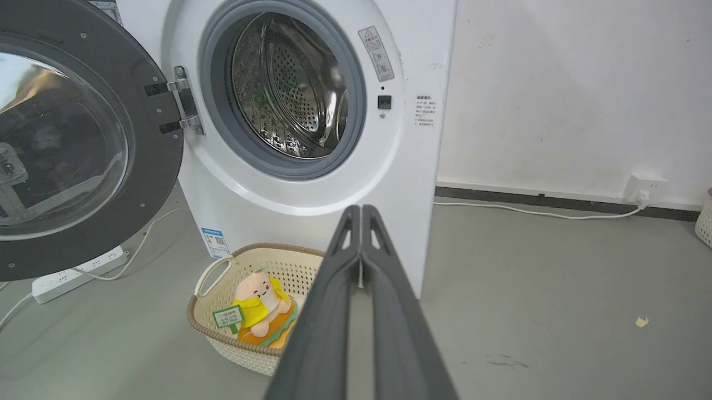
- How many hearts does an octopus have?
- Three hearts
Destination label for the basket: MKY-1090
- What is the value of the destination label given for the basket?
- MKY-1090
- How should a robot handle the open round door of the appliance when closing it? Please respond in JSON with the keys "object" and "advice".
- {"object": "round appliance door", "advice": "Push it gently along the arc of its hinge until it latches, and do not force it."}
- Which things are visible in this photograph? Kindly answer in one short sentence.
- The photograph shows a white washing machine with its door open, a woven basket holding a soft toy-like figure, a power strip, cables, a wall socket and a grey gripper.
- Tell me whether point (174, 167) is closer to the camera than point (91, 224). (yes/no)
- no
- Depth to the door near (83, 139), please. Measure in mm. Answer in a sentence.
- From the lens, the door near (83, 139) is about 418 millimetres away.
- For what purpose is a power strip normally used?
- Powering several electrical devices
